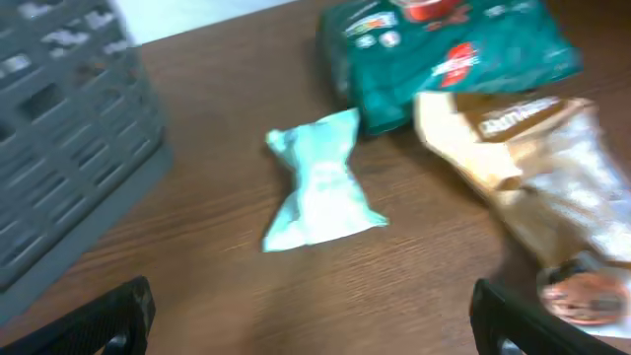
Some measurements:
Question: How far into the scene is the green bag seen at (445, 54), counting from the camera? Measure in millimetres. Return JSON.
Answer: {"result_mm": 288}

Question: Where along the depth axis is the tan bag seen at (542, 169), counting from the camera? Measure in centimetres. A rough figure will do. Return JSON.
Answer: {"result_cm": 22}

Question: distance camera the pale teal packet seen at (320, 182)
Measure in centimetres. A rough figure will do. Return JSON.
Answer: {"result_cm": 22}

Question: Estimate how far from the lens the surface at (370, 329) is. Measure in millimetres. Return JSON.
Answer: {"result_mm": 199}

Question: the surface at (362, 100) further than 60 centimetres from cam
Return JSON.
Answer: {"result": false}

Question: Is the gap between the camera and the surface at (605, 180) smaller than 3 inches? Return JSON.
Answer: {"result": false}

